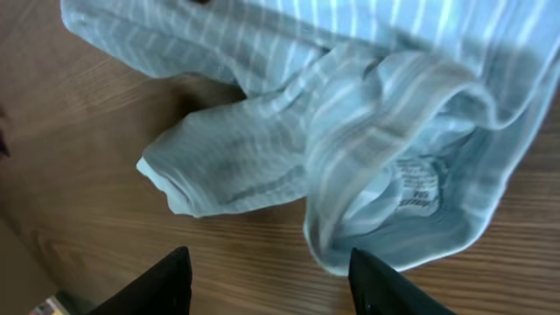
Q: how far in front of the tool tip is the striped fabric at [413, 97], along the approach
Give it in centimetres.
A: 2.8 centimetres from the fingertips.
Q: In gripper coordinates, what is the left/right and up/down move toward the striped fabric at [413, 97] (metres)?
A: It's 0.048 metres right and 0.049 metres up in the gripper's frame.
